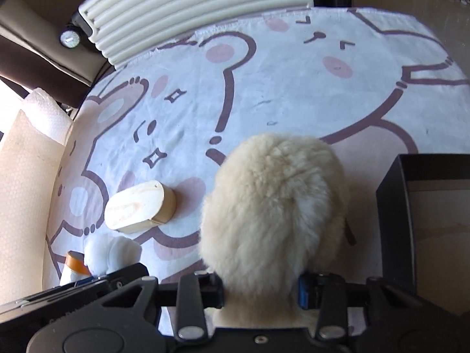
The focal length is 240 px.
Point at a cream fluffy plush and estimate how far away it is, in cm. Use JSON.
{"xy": [275, 206], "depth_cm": 10.8}
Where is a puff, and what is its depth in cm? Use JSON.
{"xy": [112, 251], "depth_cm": 16.7}
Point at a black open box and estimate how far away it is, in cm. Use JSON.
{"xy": [396, 225], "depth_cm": 14.8}
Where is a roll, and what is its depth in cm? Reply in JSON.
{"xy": [75, 266], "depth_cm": 21.8}
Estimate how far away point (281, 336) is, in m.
0.06
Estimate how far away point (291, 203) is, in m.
0.11
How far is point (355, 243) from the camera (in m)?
0.19
